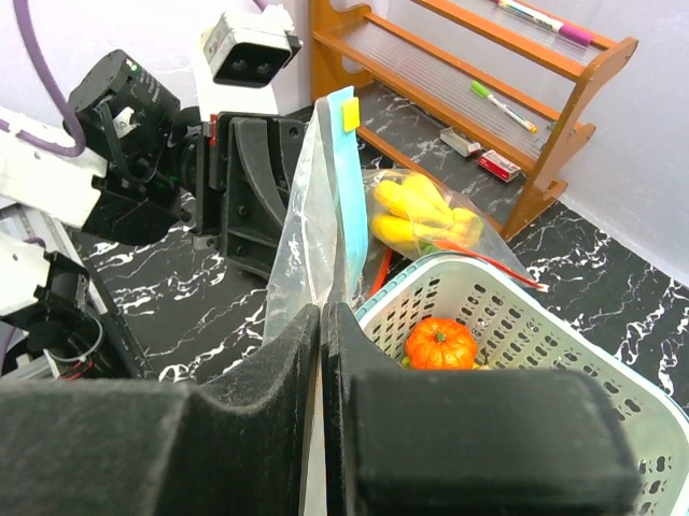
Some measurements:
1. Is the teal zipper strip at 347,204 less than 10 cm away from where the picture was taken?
no
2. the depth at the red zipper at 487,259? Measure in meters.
~0.469 m
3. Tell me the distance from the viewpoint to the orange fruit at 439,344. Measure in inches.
~18.7 in
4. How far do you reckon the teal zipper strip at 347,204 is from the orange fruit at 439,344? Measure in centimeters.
~34.2 cm
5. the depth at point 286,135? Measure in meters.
~0.287 m
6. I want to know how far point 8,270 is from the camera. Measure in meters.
~0.405 m
